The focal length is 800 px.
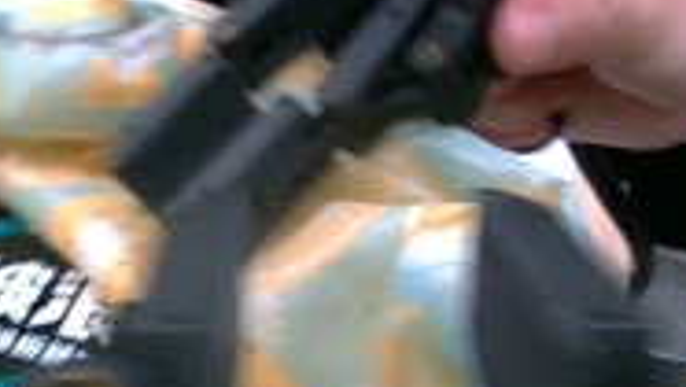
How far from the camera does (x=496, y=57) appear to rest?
193mm

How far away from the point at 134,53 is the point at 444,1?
0.09m

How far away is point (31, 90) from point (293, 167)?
3.60 inches

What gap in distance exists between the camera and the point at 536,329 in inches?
3.25

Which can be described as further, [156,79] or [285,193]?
[156,79]

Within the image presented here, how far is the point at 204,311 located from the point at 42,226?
14.9 centimetres

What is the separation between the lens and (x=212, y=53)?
0.680 feet

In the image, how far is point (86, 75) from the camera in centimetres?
22.4

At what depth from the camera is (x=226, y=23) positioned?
0.21m

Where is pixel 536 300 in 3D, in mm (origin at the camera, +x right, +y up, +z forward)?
(20, -11, 83)

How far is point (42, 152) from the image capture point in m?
0.23

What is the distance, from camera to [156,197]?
0.20 meters

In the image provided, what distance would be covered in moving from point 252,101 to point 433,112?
0.05 meters

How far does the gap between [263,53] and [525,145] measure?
0.09 m

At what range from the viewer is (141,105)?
0.23 meters

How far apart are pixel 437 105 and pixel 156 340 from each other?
124mm

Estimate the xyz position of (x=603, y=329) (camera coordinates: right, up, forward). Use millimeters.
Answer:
(24, -13, 76)

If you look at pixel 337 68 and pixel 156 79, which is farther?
pixel 156 79

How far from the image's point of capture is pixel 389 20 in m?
0.19

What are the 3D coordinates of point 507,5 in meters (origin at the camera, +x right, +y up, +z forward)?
(0.037, 0.043, 0.189)
